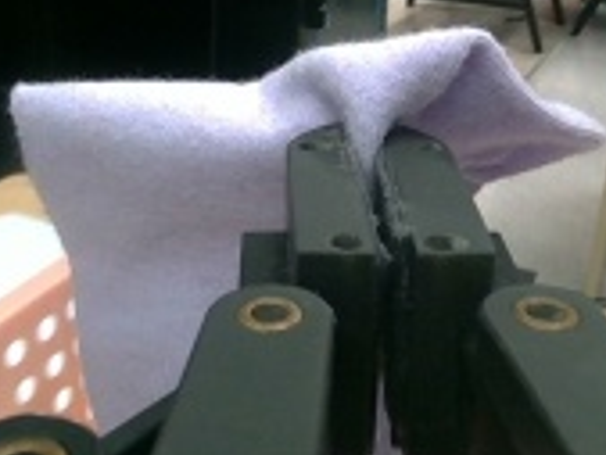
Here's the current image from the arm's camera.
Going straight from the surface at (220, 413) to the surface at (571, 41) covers 134.4 inches.
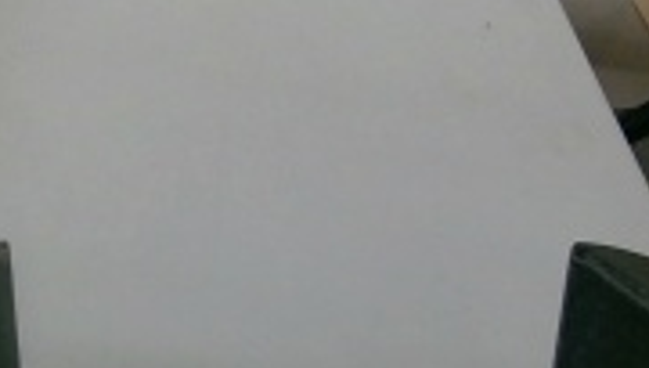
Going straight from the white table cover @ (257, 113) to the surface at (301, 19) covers 2.6 inches.
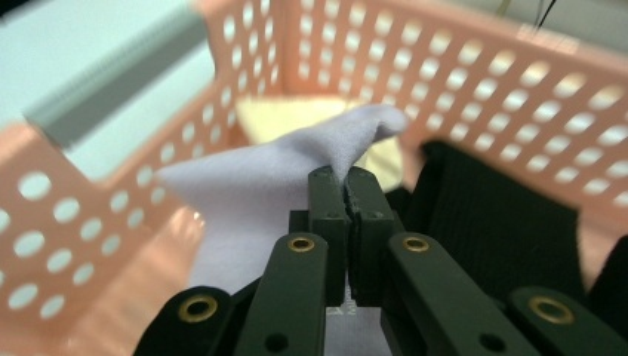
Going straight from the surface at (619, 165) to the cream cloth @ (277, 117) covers 6.9 inches.
